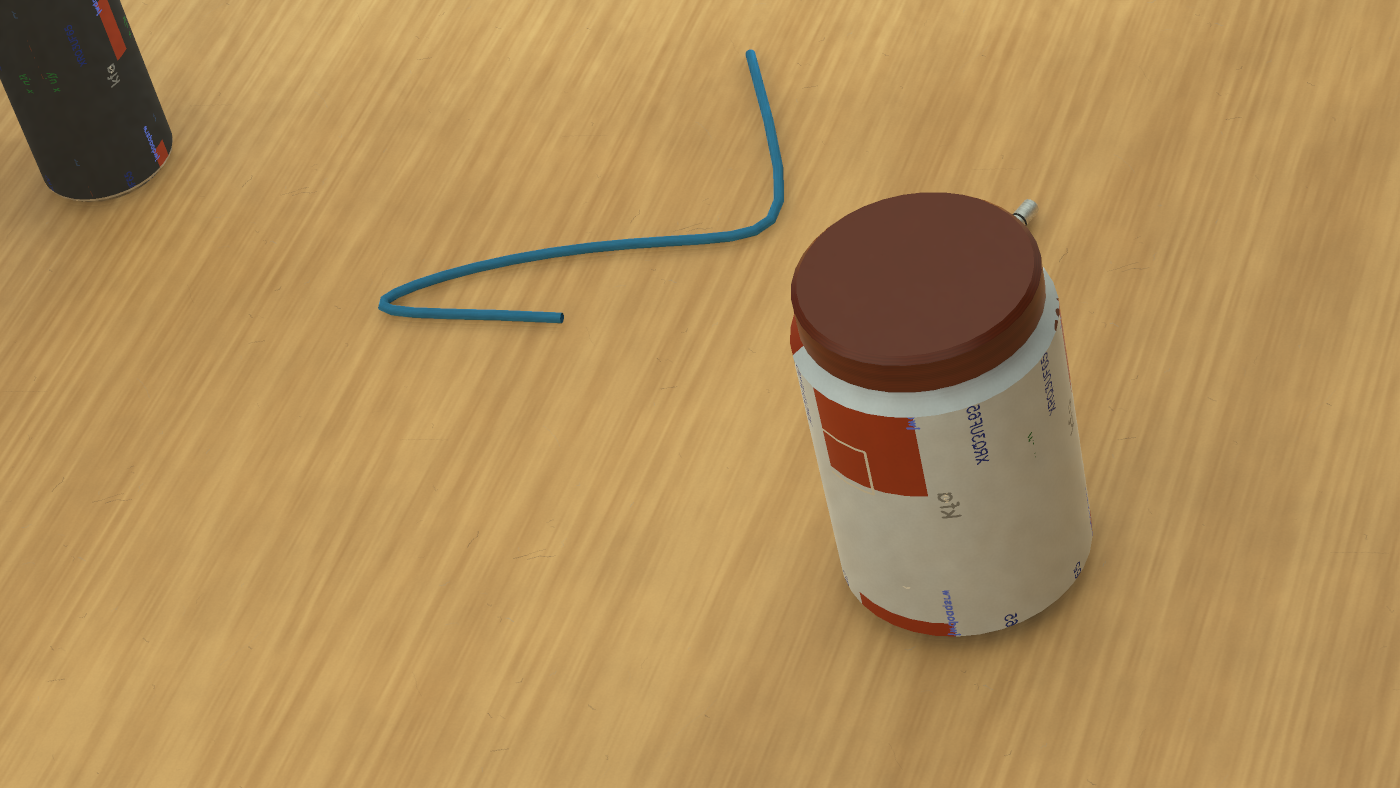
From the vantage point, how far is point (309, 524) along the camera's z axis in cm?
110.0

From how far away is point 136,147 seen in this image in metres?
1.24

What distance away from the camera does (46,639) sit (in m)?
1.08

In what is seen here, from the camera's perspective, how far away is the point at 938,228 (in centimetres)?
96.1

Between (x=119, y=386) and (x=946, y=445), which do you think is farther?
(x=119, y=386)

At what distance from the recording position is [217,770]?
102.7cm

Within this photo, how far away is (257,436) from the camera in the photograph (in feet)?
3.73

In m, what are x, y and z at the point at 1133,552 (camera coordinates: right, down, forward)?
(0.138, 0.050, 1.021)

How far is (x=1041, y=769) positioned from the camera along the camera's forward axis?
0.97 metres

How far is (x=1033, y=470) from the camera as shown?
963 mm

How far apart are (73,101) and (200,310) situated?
0.10 m

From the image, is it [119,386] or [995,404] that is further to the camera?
[119,386]

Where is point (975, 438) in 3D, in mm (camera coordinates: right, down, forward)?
(81, 13, 943)

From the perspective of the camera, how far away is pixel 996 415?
3.084 feet

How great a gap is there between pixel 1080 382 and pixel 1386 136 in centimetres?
15.6

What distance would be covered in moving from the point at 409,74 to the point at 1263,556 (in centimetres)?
43.1

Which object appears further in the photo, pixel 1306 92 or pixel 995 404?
pixel 1306 92

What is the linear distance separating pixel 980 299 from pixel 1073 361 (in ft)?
0.52

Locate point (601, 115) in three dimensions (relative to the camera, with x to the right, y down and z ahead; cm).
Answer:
(-3.8, -10.7, 123.0)

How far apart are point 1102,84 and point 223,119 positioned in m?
0.35

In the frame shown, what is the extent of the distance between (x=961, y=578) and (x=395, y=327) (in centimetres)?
27.6
